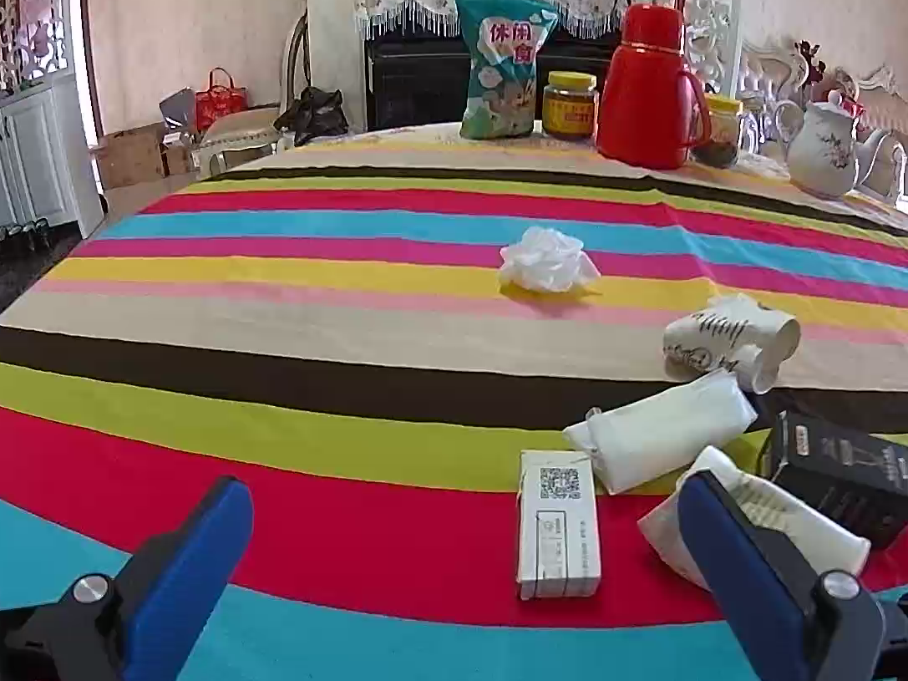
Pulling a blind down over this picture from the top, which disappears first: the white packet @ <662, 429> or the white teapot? The white teapot.
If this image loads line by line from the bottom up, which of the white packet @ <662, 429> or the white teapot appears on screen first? The white packet.
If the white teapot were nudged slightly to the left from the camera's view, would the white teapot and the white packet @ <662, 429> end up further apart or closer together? Closer together.
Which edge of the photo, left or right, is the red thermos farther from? Left.
